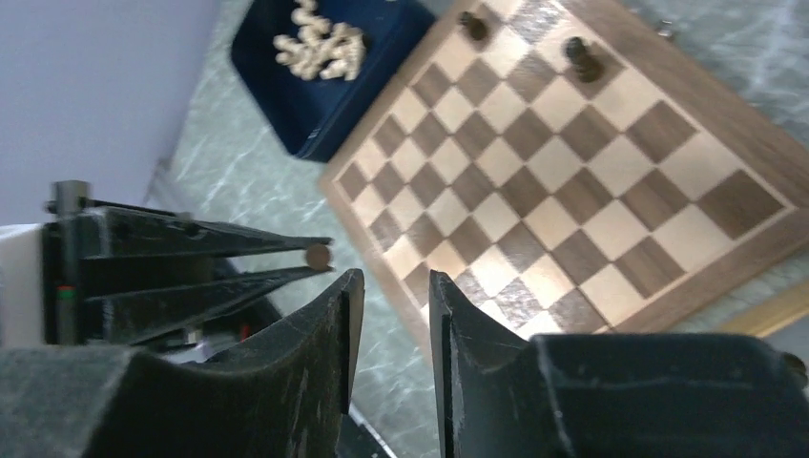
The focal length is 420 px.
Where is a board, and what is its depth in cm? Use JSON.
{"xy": [599, 197], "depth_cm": 27.9}
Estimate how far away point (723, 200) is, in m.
0.241
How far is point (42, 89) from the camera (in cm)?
50.2
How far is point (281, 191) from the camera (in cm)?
50.0
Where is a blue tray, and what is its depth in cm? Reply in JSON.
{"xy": [313, 110], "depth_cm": 46.4}
